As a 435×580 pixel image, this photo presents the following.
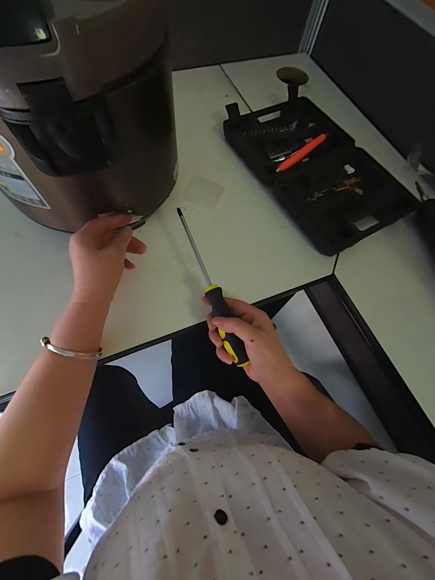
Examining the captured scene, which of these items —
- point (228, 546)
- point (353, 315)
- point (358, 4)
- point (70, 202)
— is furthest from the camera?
point (358, 4)

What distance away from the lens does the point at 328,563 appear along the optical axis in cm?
16.6

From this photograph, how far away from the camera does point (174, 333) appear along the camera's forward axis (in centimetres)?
33.7

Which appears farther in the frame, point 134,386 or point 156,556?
point 134,386

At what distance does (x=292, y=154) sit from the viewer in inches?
18.70

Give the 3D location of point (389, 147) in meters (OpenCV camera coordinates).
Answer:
(0.377, -0.311, 0.540)

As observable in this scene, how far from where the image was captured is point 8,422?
223 millimetres

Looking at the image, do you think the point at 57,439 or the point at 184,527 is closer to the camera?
the point at 184,527

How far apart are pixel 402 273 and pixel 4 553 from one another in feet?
1.942

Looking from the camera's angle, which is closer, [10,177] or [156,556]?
[156,556]

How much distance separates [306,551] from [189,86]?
0.769m

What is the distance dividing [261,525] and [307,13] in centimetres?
97.7

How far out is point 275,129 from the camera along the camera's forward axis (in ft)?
1.566

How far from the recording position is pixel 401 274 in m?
0.427

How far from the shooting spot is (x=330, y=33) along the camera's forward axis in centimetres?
60.4

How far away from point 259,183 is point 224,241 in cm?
14.3

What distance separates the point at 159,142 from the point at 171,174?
45mm

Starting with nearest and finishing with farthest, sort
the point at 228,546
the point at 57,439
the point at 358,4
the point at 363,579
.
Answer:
the point at 363,579 < the point at 228,546 < the point at 57,439 < the point at 358,4

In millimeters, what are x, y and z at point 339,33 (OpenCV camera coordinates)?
(289, -606, 589)

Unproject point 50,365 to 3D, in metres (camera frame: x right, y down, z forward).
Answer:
(-0.174, 0.079, 0.246)

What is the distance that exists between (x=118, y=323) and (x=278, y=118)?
0.541 metres

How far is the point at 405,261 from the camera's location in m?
0.431

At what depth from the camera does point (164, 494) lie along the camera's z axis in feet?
0.709
